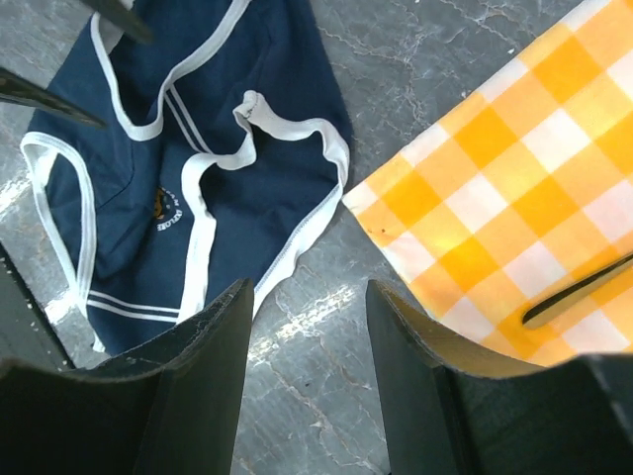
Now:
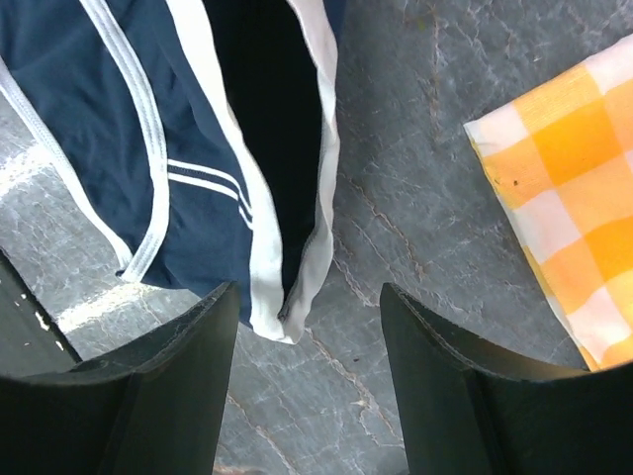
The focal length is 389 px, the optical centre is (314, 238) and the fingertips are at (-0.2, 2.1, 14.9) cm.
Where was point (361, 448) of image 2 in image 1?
[326, 470]
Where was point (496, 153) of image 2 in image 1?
[362, 212]
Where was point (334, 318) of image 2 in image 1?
[285, 350]
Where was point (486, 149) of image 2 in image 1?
[355, 211]
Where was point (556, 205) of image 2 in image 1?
[412, 241]
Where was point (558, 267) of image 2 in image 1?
[423, 285]
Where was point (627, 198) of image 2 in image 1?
[457, 230]
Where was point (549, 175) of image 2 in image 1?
[401, 222]
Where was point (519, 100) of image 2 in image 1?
[367, 179]
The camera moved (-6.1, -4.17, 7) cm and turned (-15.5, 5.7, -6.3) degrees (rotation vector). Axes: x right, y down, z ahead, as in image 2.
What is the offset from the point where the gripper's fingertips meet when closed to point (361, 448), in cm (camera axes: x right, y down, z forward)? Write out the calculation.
Same point in image 1: (326, 470)
Lens distortion: small
Without the rotation = (326, 470) rotated by (15.5, -5.7, 6.3) degrees = (270, 343)
Shift in y = 343 - 448 = -105 px
Pixels from centre = 343 - 238 = 105 px
Depth = (focal length * move down - pixels from centre * move ahead) / shift = (389 * (-4.17) - 105 * 7) / (-105) = (-1622.13 - 735) / (-105) = -2357.13 / (-105) = 22.4 cm
Right of the camera: about 2.7 cm
Down from the camera: about 12.2 cm
Offset = (right, down, depth) - fingertips = (2.7, 12.2, 22.4) - (-0.2, 2.1, 14.9) = (2.9, 10.1, 7.5) cm
Between the fingers? no
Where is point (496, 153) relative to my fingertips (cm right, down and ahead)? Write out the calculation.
Same point in image 1: (362, 212)
Lens distortion: small
Without the rotation = (362, 212) rotated by (15.5, -5.7, 6.3) degrees = (333, 106)
Shift in x = 333 - 496 = -163 px
Pixels from centre = 333 - 314 = 19 px
Depth = (focal length * move right - pixels from centre * move ahead) / shift = (389 * (-6.1) - 19 * 7) / (-163) = (-2372.9 - 133) / (-163) = -2505.9 / (-163) = 15.4 cm
Right of the camera = (x - centre x) * depth / focal length = (496 - 314) * 15.4 / 389 = 7.2 cm
Down from the camera = (y - centre y) * depth / focal length = (153 - 238) * 15.4 / 389 = -3.4 cm
Offset = (right, down, depth) - fingertips = (7.2, -3.4, 15.4) - (-0.2, 2.1, 14.9) = (7.4, -5.5, 0.5) cm
Between the fingers? no
